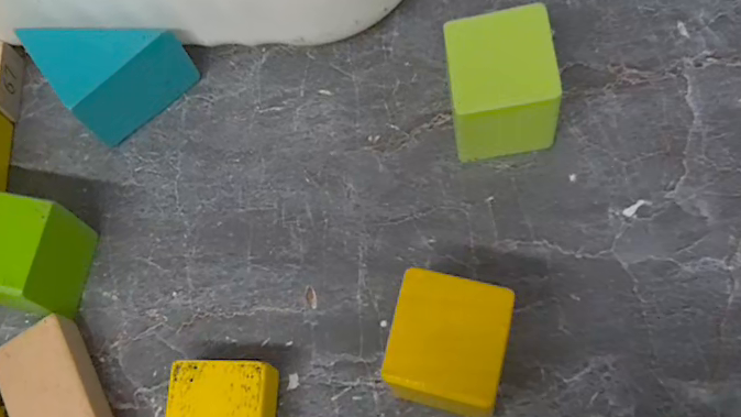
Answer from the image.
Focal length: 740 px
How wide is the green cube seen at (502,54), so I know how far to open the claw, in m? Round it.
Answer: 0.03 metres
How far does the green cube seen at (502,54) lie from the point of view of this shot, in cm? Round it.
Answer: 21 centimetres
